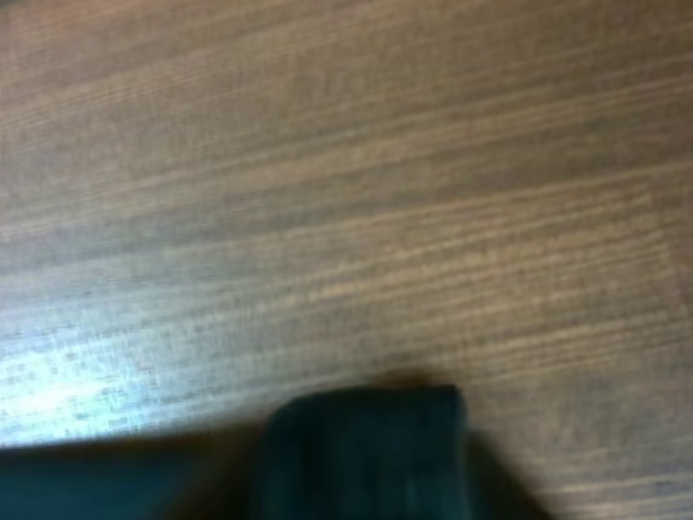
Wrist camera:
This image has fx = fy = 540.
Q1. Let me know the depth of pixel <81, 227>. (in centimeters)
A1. 20.1 cm

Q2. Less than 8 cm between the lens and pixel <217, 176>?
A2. nope

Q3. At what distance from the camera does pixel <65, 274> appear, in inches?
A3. 7.9 in

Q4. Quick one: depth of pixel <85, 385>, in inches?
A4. 7.6 in

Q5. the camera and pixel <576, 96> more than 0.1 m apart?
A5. yep

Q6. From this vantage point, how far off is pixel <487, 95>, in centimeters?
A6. 17.3 cm

